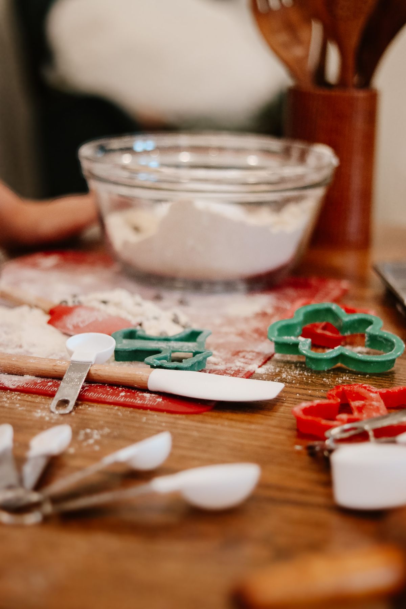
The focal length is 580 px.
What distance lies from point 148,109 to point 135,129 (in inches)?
2.7

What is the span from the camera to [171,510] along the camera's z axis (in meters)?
0.36

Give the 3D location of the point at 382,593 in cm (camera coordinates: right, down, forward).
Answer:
(8, 14, 27)

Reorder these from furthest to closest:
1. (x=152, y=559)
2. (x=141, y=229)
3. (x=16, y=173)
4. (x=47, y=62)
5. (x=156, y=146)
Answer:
(x=16, y=173), (x=47, y=62), (x=156, y=146), (x=141, y=229), (x=152, y=559)

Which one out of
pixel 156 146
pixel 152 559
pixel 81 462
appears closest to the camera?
pixel 152 559

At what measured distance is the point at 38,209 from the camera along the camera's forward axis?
0.98 m

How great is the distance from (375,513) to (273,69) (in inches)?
58.8

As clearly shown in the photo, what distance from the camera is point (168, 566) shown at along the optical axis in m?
0.31

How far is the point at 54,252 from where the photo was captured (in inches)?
38.6

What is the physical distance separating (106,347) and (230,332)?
164 mm

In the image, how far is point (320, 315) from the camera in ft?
2.09

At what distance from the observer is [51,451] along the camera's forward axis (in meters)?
0.39

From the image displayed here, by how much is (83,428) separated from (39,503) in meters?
0.10

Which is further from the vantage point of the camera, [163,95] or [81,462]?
[163,95]

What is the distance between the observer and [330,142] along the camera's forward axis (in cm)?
101

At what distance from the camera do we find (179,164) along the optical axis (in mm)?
997

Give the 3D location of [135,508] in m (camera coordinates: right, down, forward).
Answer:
(-0.04, 0.13, 0.36)

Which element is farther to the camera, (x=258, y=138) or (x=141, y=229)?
(x=258, y=138)

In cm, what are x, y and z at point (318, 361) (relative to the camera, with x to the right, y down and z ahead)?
(11, 6, 56)

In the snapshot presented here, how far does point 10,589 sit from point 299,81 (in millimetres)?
944

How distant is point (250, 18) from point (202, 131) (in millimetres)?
357

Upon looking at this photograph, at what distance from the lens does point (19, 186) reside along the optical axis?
2074 mm

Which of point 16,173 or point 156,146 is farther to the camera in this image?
point 16,173
